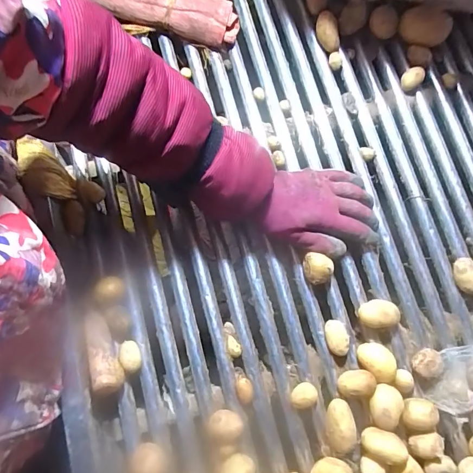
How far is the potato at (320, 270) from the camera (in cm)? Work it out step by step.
Endpoints: (316, 252), (316, 285)
True size ≈ 4.1 cm
Size in pixels = 285 - 252 = 33 px
Focal length ≈ 380 px
Distance from the camera = focal length * true size / size in pixels = 380 * 4.1 / 33 = 47.2 cm
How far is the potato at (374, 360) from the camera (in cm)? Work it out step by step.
Endpoints: (358, 346), (394, 380)
True size ≈ 6.0 cm
Size in pixels = sqrt((394 - 358)^2 + (380 - 346)^2) = 50 px
Distance from the camera = focal length * true size / size in pixels = 380 * 6.0 / 50 = 45.6 cm
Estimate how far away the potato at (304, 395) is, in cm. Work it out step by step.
Endpoints: (290, 395), (318, 395)
True size ≈ 3.3 cm
Size in pixels = 318 - 290 = 28 px
Distance from the camera = focal length * true size / size in pixels = 380 * 3.3 / 28 = 44.8 cm
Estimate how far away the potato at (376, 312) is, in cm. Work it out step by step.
Endpoints: (356, 314), (400, 314)
True size ≈ 5.5 cm
Size in pixels = 400 - 356 = 44 px
Distance from the camera = focal length * true size / size in pixels = 380 * 5.5 / 44 = 47.5 cm
